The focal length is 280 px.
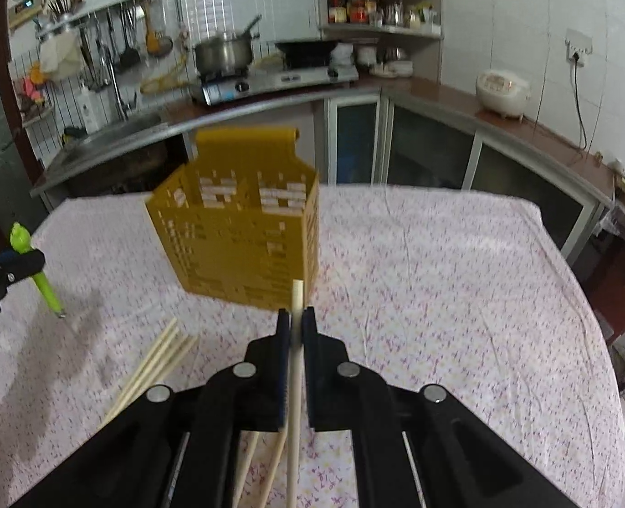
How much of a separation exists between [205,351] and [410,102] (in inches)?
48.51

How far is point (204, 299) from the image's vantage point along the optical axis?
11.99 inches

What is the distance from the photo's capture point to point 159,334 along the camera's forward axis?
0.267 metres

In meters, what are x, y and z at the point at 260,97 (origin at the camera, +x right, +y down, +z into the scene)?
(-0.191, -0.599, 0.940)

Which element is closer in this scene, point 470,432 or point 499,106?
point 470,432

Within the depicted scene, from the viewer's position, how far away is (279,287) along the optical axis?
0.869ft

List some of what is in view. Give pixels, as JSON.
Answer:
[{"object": "single pale chopstick", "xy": [293, 380]}]

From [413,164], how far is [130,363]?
1363 mm

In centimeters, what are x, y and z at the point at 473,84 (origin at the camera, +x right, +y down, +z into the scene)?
(94.3, -94.4, 118.5)

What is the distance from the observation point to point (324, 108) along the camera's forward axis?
1.081m

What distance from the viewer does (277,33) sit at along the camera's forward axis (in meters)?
1.220

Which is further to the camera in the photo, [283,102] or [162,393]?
[283,102]

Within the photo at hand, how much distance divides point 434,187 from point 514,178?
433 millimetres

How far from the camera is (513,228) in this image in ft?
1.257

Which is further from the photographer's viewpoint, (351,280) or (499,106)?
(499,106)

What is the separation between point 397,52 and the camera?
1370 mm

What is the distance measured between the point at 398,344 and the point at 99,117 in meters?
1.528

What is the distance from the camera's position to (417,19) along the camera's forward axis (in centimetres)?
109.5
